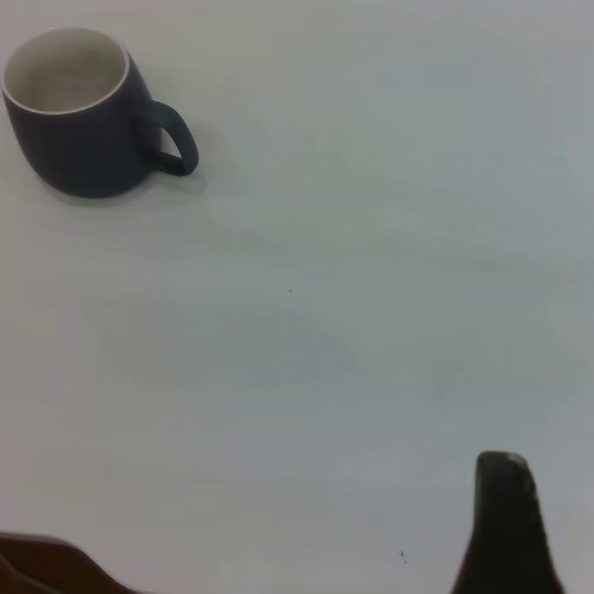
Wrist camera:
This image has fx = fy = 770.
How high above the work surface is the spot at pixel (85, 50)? It's 7.2 cm up.
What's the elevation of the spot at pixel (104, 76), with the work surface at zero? It's 5.9 cm up.
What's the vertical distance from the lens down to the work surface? It's 46.5 cm up.
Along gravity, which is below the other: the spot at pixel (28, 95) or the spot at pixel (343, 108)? It's the spot at pixel (343, 108).
